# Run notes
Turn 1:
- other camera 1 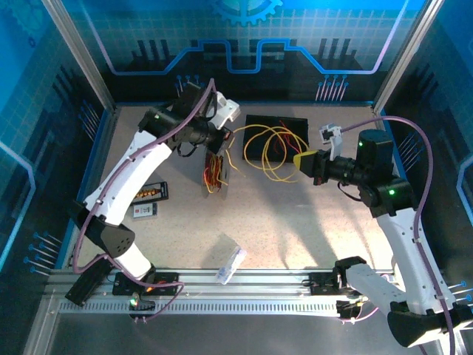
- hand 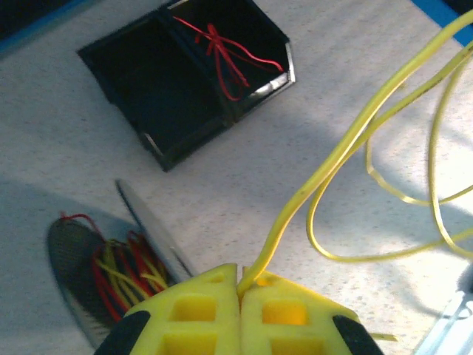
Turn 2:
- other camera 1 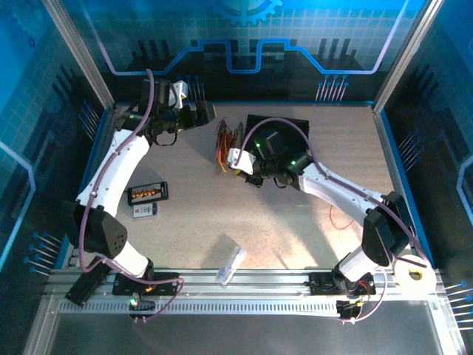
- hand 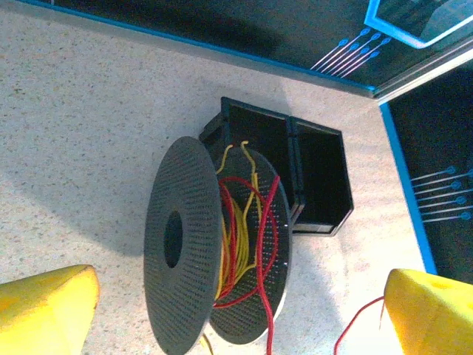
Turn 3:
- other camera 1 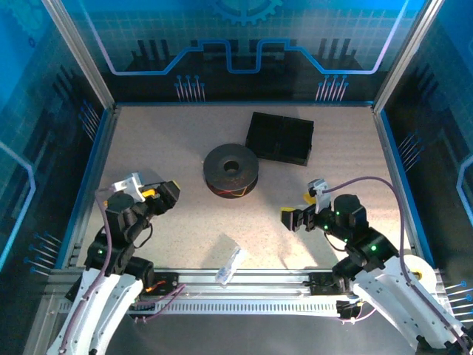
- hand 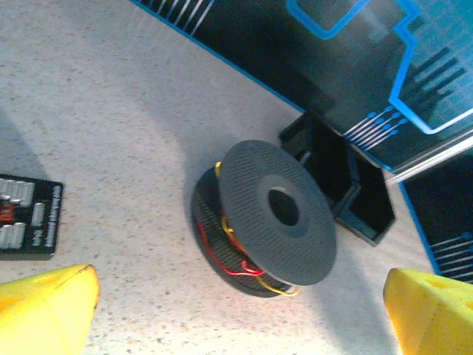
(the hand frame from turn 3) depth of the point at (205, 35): 59.1 centimetres
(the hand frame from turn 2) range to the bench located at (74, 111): 35.8 centimetres
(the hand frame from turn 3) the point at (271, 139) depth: 56.0 centimetres
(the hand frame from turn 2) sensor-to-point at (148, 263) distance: 33.0 centimetres
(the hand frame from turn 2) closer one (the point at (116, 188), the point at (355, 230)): the point at (116, 188)
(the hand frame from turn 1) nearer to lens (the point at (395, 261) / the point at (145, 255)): the point at (145, 255)
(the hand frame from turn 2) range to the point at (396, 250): 63.4 centimetres
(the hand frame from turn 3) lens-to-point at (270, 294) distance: 36.4 centimetres
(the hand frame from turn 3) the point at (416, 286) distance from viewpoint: 7.7 centimetres
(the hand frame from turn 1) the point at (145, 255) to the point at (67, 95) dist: 31.1 centimetres
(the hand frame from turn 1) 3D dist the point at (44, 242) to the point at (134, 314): 38.2 centimetres
